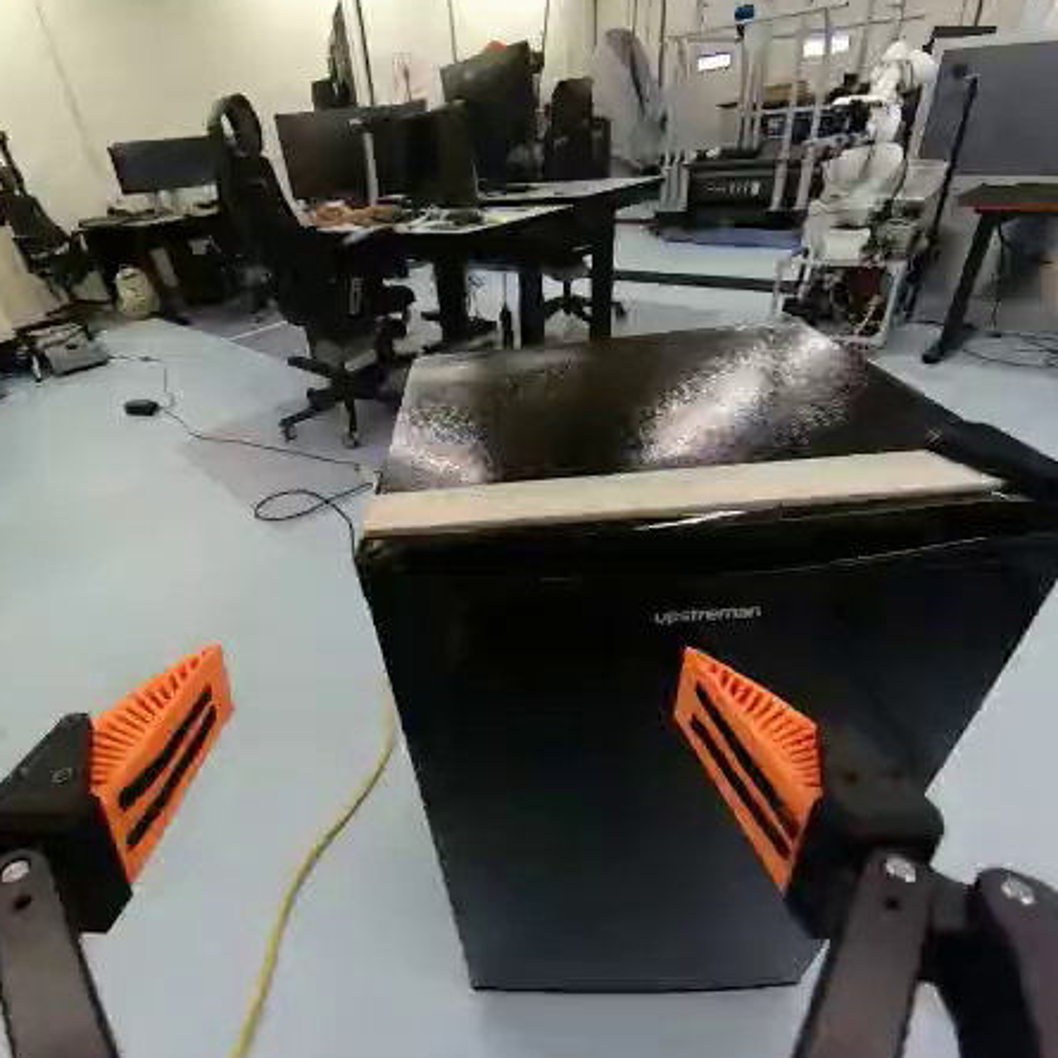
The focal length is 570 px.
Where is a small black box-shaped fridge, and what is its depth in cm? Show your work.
Position in the image: (590, 509)
Edges: (387, 671), (1015, 648)
Span in pixels = √((1015 − 387)² + (671 − 648)²) = 628 px
True span ≈ 45.4 cm
Distance from the camera = focal length × true span ÷ span in pixels = 570 × 45.4 ÷ 628 = 41.2 cm
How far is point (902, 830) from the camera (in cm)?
10.8
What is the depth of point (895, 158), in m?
2.13
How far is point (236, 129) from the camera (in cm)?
185.8
